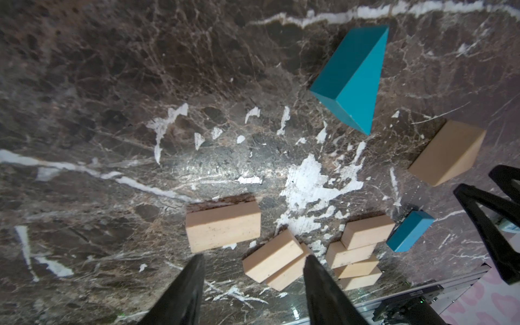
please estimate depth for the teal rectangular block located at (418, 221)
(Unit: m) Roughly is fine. ~0.23 meters
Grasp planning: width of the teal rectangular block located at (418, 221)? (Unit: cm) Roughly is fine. ~3 centimeters
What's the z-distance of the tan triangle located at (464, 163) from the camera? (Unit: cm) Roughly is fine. ~17 centimeters
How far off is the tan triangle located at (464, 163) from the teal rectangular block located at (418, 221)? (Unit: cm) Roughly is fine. ~10 centimeters
